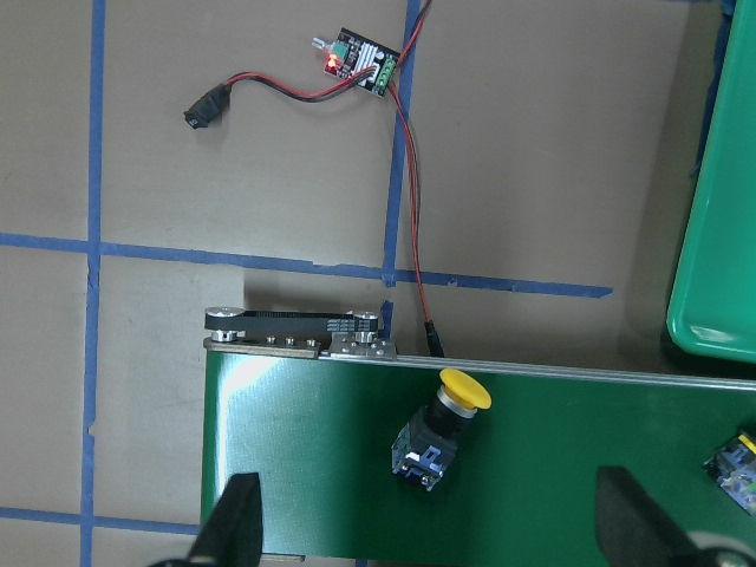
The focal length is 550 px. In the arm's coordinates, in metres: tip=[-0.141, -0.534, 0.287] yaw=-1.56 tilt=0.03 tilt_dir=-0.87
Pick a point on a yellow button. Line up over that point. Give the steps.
Yellow button: at (463, 389)
Going straight down, the gripper lands at: (391, 322)
Gap right in the image ≈ 0.044 m
Gap up in the image ≈ -0.029 m
Image right, in the arm's axes = (cos(yaw), sin(yaw)) = (cos(-1.56), sin(-1.56)) = (0.011, -1.000)
Image up, in the arm's axes = (-sin(yaw), cos(yaw)) = (1.000, 0.011)
Move = gap right * image right + gap up * image up = 0.044 * (0.011, -1.000) + (-0.029) * (1.000, 0.011) = (-0.029, -0.044) m
New position = tip + move = (-0.141, -0.534) + (-0.029, -0.044) = (-0.170, -0.578) m
Length of the move = sqrt((-0.029)^2 + (-0.044)^2) = 0.053 m
Lined up before moving (within 0.02 m)? 0.053 >= 0.02, so no
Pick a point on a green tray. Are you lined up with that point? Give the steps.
Green tray: at (712, 304)
Going straight down, the gripper lands at: (391, 322)
Gap right in the image ≈ 0.265 m
Gap up in the image ≈ 0.009 m
Image right, in the arm's axes = (cos(yaw), sin(yaw)) = (cos(-1.56), sin(-1.56)) = (0.011, -1.000)
Image up, in the arm's axes = (-sin(yaw), cos(yaw)) = (1.000, 0.011)
Move = gap right * image right + gap up * image up = 0.265 * (0.011, -1.000) + 0.009 * (1.000, 0.011) = (0.012, -0.265) m
New position = tip + move = (-0.141, -0.534) + (0.012, -0.265) = (-0.129, -0.799) m
Length of the move = sqrt(0.012^2 + (-0.265)^2) = 0.265 m
Lined up (within 0.02 m)? 0.265 >= 0.02, so no
